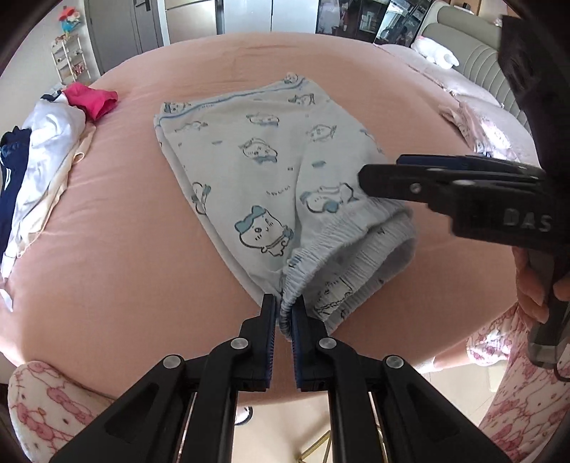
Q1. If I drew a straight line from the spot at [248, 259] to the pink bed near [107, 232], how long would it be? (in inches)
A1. Approximately 5.9 inches.

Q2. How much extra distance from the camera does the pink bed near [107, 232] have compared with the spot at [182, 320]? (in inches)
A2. Approximately 1.2 inches.

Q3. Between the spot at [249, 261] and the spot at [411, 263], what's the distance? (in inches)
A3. Approximately 5.2 inches.

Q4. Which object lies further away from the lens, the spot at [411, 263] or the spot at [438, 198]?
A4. The spot at [411, 263].

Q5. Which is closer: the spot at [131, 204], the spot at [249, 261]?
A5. The spot at [249, 261].

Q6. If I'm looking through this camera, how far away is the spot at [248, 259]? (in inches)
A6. Approximately 5.6 inches.

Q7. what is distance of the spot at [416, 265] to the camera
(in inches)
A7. Approximately 6.3 inches.

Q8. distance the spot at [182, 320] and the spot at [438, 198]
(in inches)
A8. Approximately 6.5 inches.

